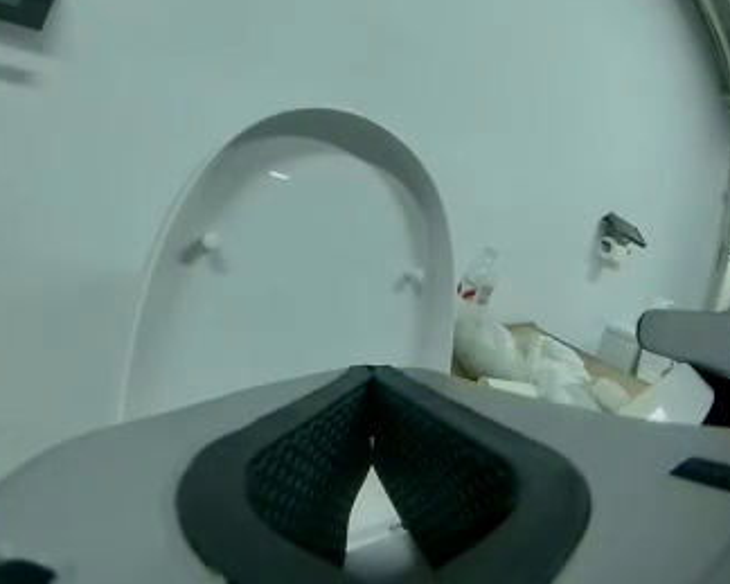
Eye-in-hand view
**Work out which of pixel <562, 370> and pixel <586, 161> is closer to the camera.**
Pixel <562, 370>

**Give me the range from the camera to pixel <330, 34>. (in mm)**
~487 millimetres

**Tell me if pixel <453, 32> is beyond 270 millimetres from the camera. Reply YES or NO.**
YES

**Guess how far pixel <609, 246> is from the lens. (in mm)**
~1063 millimetres

**How distant is pixel <453, 32> from pixel <586, 161>, in mm?**
~643 millimetres

**Report the depth value at pixel <93, 310>. (in mm)**
~493 millimetres

